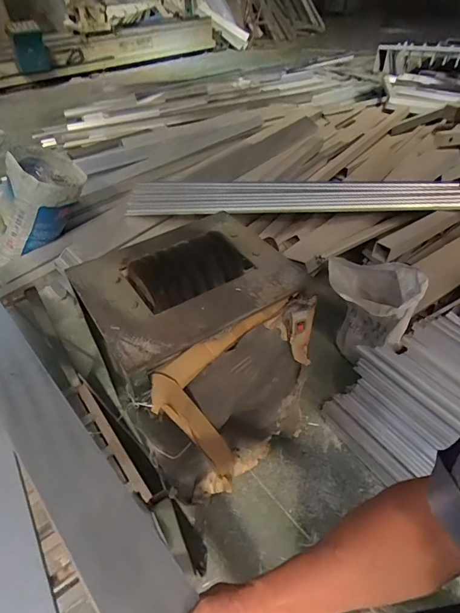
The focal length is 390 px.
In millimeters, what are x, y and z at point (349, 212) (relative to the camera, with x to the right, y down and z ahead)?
(596, -469, 1963)

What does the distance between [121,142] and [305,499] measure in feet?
7.71

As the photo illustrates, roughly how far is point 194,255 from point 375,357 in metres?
0.85

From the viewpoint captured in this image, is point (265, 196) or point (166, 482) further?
point (265, 196)

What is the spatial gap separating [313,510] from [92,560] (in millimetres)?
1007

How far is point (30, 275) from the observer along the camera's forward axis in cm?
203.8

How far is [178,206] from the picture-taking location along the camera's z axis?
198.5cm

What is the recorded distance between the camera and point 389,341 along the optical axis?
5.054 ft

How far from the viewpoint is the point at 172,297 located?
3.506 feet

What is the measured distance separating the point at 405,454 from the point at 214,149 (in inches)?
83.27

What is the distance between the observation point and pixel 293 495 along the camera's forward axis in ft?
4.62

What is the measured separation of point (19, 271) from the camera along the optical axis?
2.06 m

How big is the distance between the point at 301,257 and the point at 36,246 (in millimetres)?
1415

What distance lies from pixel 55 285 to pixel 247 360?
1.33 metres

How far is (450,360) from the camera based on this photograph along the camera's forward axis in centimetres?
142.0

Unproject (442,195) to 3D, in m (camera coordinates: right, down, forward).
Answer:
(1.036, -0.541, 1.916)

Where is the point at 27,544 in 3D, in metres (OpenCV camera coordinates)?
(-0.392, 0.461, 0.762)

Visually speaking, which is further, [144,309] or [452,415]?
[452,415]

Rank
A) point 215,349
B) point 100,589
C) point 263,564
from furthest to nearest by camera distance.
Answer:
point 263,564 > point 215,349 > point 100,589

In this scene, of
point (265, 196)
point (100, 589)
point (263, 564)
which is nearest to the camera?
point (100, 589)

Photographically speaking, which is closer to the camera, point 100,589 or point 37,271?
point 100,589

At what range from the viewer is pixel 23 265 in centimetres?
206.0

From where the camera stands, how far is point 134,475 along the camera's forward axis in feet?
4.57
